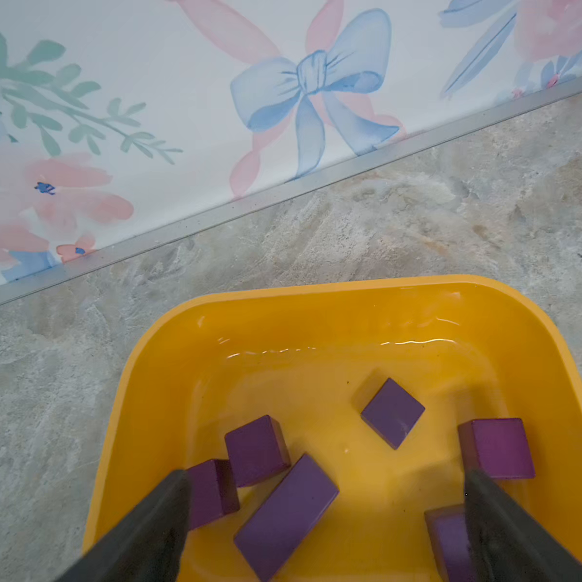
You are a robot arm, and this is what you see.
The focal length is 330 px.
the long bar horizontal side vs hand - left
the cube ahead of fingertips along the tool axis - 3.6 inches
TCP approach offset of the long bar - 2.0 inches
